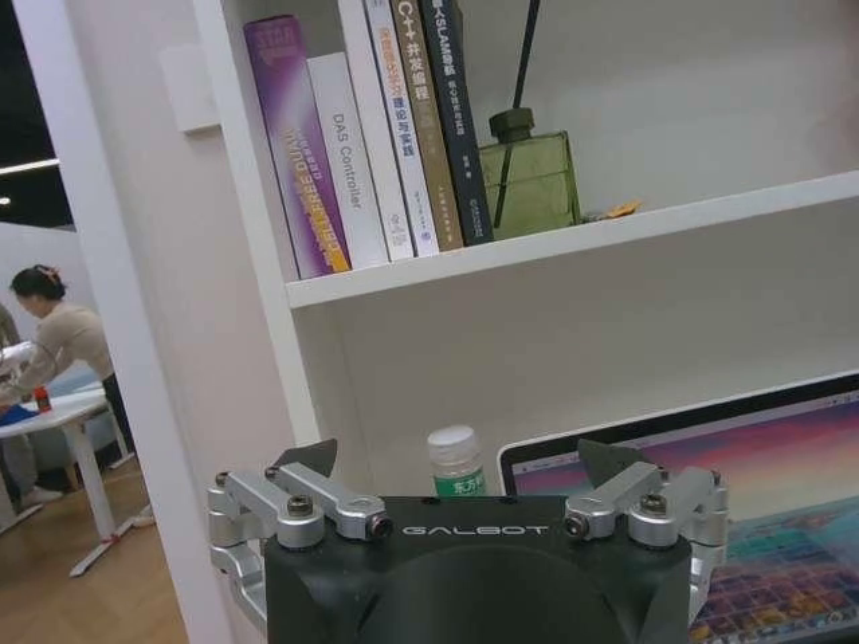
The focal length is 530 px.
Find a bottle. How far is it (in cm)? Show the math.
Location: (454, 450)
Edge pixels: (434, 466), (480, 458)
Apparent size = √((480 - 434)² + (466 - 458)²) = 47 px
Real size ≈ 3.7 cm
Distance = focal length · real size / apparent size = 530 · 3.7 / 47 = 41.7 cm
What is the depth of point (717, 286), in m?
0.637
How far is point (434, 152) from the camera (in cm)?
41.5
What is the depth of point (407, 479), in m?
0.636
